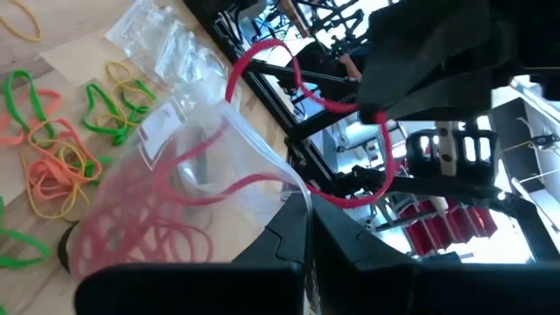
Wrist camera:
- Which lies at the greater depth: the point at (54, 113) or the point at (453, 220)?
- The more distant is the point at (453, 220).
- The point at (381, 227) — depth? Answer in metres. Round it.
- 3.73 m, roughly.
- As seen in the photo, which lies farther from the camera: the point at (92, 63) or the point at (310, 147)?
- The point at (310, 147) is deeper.
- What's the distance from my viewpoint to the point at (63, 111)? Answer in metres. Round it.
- Estimated at 0.28 m.
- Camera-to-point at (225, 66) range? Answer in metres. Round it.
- Somewhere near 0.61 m.
